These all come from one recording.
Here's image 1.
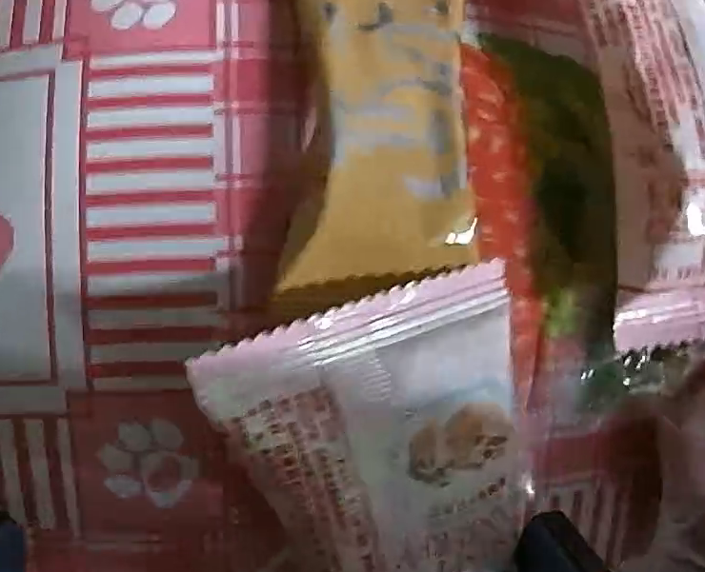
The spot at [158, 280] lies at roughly 112 mm from the camera.
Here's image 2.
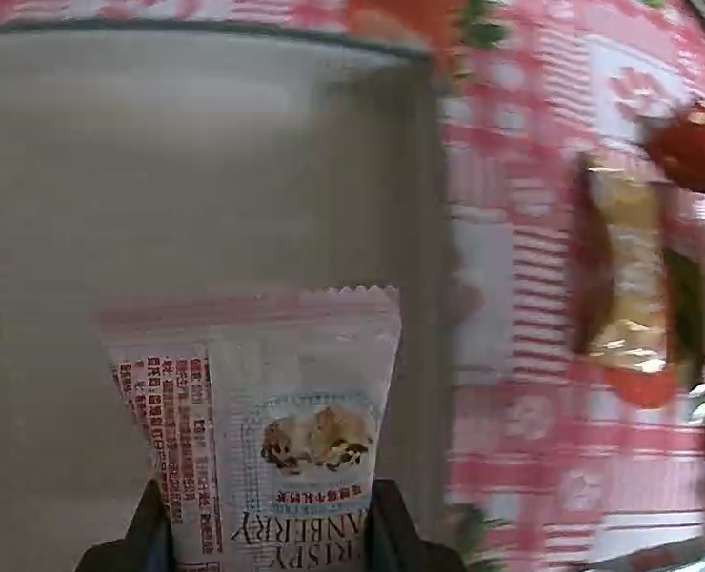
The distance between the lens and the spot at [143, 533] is 92 mm.
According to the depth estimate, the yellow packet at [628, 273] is 247 mm from the camera.
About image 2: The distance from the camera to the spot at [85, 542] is 180 mm.
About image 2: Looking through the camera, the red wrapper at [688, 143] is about 267 mm away.
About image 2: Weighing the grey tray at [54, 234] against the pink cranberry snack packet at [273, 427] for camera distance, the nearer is the pink cranberry snack packet.
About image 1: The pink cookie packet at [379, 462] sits 108 mm from the camera.
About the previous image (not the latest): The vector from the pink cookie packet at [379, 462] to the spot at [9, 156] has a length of 97 mm.
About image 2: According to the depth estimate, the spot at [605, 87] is 287 mm from the camera.
